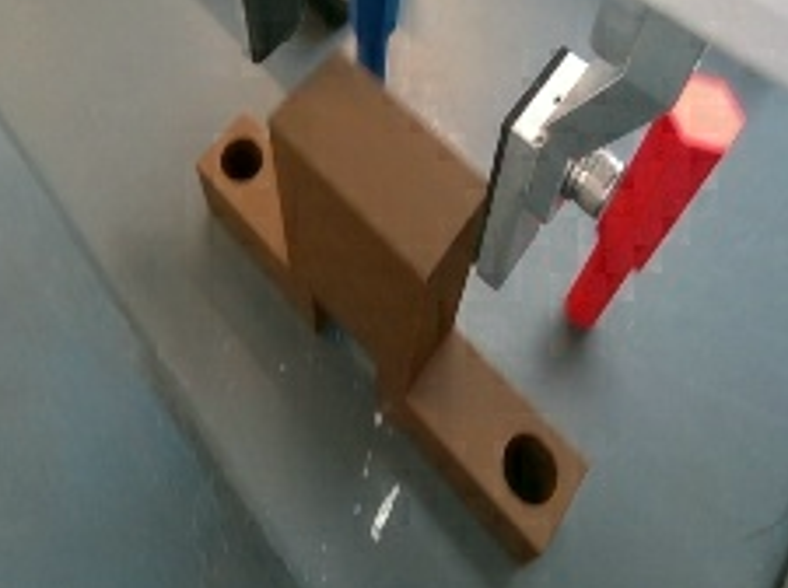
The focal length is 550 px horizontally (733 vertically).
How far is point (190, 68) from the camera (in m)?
0.304
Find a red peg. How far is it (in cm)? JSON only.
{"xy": [684, 145], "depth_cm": 15.9}
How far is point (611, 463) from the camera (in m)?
0.220
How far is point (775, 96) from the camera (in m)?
0.294
